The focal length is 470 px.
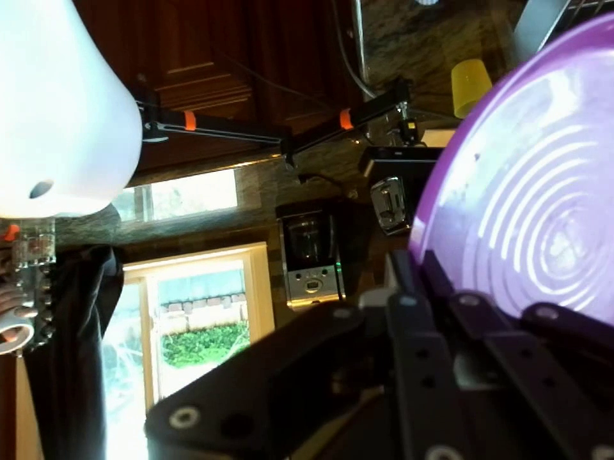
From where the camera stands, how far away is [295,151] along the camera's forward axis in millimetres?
788

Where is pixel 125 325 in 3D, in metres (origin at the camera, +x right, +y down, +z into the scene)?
(-0.706, 0.373, 1.859)

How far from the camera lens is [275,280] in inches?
68.80

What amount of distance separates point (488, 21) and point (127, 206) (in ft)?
3.482

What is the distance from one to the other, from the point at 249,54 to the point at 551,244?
1172 millimetres

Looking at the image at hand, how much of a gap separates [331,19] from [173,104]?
47.1 cm

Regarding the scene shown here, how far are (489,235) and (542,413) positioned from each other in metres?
0.116

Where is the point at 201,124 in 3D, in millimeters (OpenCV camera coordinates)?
(-160, -161, 719)

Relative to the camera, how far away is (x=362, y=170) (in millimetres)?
621

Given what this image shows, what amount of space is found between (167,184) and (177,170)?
6.0 cm

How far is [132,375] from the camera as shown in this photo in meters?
1.830

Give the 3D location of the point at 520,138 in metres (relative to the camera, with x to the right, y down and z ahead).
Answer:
(0.080, -0.035, 0.173)

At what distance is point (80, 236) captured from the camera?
5.245ft

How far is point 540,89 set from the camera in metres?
0.167

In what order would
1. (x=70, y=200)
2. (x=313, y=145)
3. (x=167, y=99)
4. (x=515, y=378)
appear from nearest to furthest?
(x=515, y=378) → (x=70, y=200) → (x=313, y=145) → (x=167, y=99)

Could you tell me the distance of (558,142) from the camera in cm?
18.0

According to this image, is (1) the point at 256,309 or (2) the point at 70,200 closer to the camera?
(2) the point at 70,200

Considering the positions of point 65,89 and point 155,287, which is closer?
point 65,89

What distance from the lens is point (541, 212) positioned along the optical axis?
0.190m

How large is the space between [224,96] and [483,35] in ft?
2.280

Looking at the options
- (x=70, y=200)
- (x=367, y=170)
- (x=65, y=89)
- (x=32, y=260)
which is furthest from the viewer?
(x=32, y=260)

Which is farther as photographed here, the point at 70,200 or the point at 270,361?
the point at 70,200

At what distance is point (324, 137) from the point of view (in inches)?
29.41
